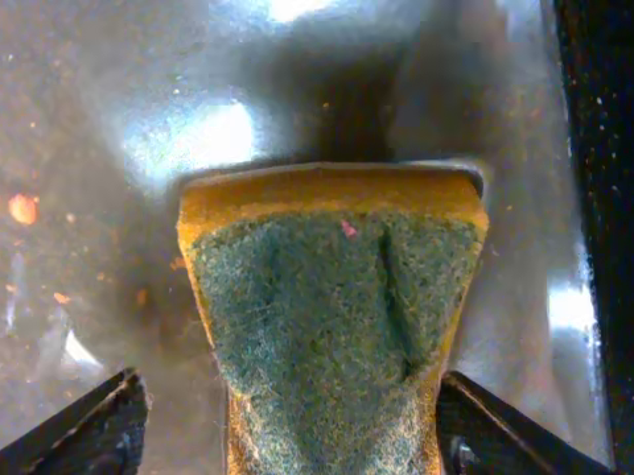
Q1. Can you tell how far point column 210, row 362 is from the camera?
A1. 4.0 inches

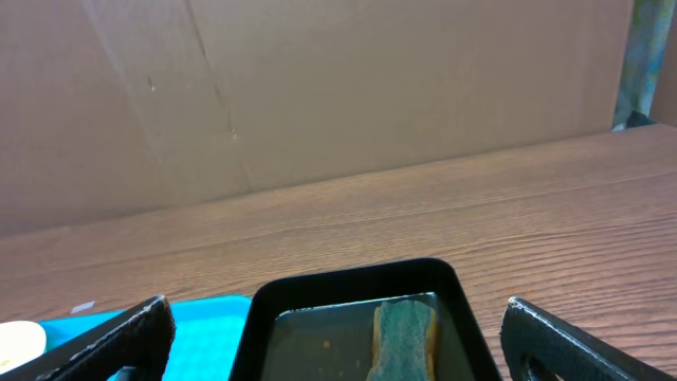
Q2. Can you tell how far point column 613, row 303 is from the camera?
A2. 11.6 inches

